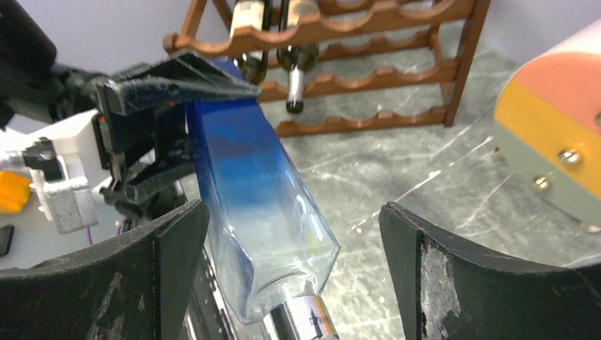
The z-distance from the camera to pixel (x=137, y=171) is 10.3 inches.
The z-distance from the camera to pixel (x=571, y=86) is 12.9 inches.
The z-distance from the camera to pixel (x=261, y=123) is 10.0 inches.
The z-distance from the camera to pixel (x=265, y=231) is 7.0 inches.
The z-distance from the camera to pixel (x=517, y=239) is 18.0 inches.
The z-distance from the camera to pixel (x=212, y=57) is 17.9 inches.
